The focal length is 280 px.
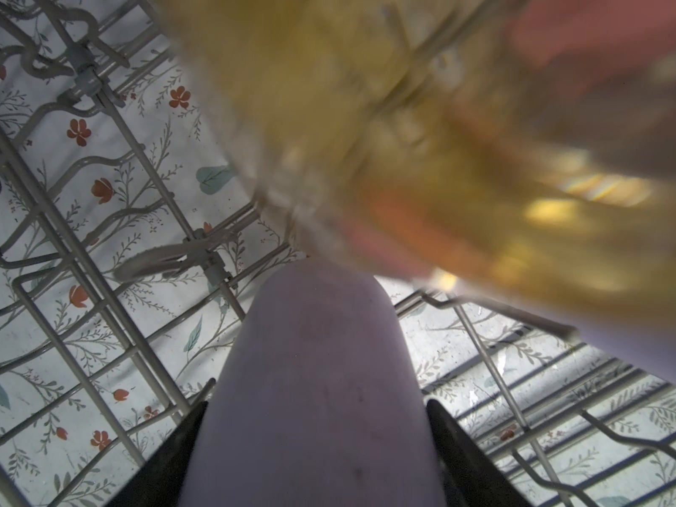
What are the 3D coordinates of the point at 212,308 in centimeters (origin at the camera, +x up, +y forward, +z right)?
(-3.7, 19.6, -9.0)

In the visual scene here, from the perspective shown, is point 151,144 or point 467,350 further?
point 467,350

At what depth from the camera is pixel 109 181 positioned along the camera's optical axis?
7.27 inches

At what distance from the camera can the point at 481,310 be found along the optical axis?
8.10 inches

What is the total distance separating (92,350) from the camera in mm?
195

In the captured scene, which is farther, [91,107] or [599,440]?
[599,440]

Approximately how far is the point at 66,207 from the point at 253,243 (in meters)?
0.135

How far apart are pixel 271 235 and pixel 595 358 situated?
0.783ft

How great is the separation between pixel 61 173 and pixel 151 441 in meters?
0.202

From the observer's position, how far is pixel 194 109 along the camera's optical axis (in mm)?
183

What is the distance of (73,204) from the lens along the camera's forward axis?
0.607 feet

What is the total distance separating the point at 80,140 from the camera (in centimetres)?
18.1

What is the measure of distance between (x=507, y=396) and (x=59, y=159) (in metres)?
0.349

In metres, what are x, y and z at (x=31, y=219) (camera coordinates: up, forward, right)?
(0.023, 0.184, -0.218)

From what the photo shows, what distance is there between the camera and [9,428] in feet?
0.649

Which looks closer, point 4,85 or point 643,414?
point 4,85

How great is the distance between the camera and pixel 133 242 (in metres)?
0.189
